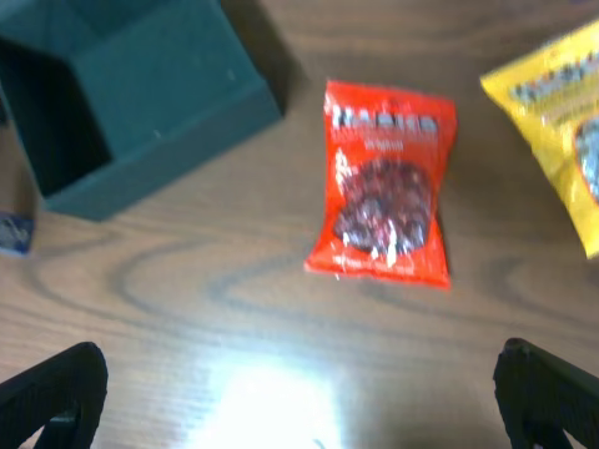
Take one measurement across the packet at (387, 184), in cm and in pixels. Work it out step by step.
Physical span ≈ 16.1 cm
Opposite edges: (377, 277), (399, 90)
Apparent span = √((399 - 377)² + (277 - 90)²) = 188 px
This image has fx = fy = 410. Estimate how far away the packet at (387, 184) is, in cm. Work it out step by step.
Distance = focal length × physical span / apparent span = 410 × 16.1 / 188 = 35.1 cm
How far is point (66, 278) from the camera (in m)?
0.382
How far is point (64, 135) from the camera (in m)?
0.386
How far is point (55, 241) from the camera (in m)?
0.390
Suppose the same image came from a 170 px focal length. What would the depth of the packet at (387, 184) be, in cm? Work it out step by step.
Distance = focal length × physical span / apparent span = 170 × 16.1 / 188 = 14.6 cm
